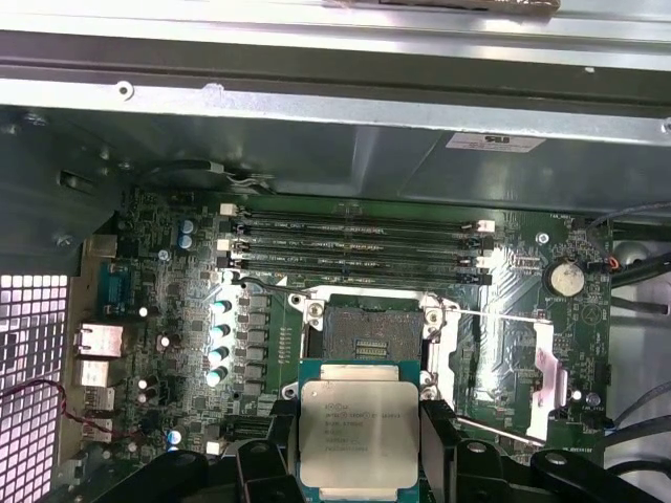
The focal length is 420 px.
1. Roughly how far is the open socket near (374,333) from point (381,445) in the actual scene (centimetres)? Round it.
The open socket near (374,333) and point (381,445) sit about 11 centimetres from each other.
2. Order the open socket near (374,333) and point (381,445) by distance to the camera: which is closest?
Comparing the open socket near (374,333) and point (381,445), the smaller distance from the camera belongs to point (381,445).
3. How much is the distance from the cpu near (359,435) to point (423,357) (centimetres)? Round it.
The distance of the cpu near (359,435) from point (423,357) is about 11 centimetres.
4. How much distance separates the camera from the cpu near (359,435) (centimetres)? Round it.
From where the picture was taken, the cpu near (359,435) is about 14 centimetres away.
